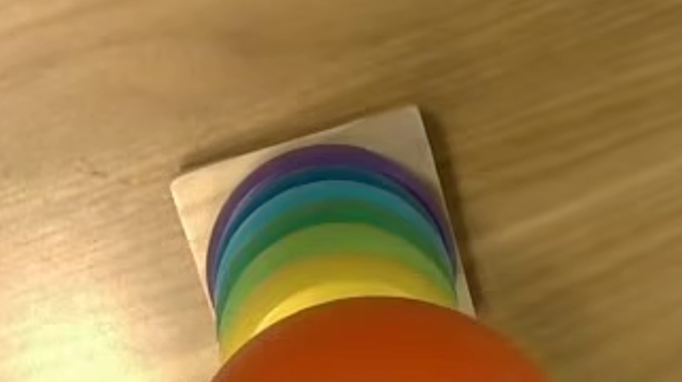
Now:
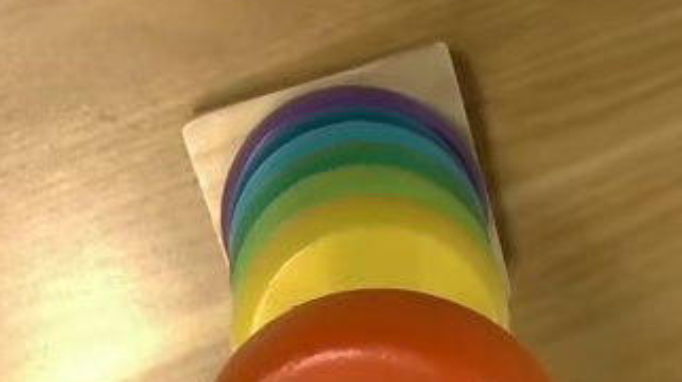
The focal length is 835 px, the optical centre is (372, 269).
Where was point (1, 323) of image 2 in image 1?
out of view
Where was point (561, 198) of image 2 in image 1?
[528, 247]
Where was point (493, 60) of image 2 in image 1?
[462, 119]
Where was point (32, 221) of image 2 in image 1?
[26, 271]
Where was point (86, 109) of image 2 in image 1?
[78, 165]
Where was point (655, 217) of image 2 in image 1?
[616, 264]
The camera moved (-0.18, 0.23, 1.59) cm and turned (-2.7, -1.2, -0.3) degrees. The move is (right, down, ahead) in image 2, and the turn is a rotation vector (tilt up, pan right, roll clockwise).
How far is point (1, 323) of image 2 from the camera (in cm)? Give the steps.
Match in image 1: out of view, so can't triangulate
Estimated depth ≈ 27.7 cm
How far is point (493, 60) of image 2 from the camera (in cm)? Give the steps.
Match in image 1: (462, 119)
Lens distortion: small
Without the rotation = (462, 119) rotated by (2.7, 1.2, 0.3) degrees = (482, 78)
Shift in y = 78 - 60 = 18 px
Pixels from centre = 78 - 269 = -191 px
Depth = (focal length × move down - pixels from centre × move ahead) / shift = (835 × 0.23 - (-191) × 1.59) / 18 = (192.05 - (-303.69)) / 18 = 495.74 / 18 = 27.5 cm
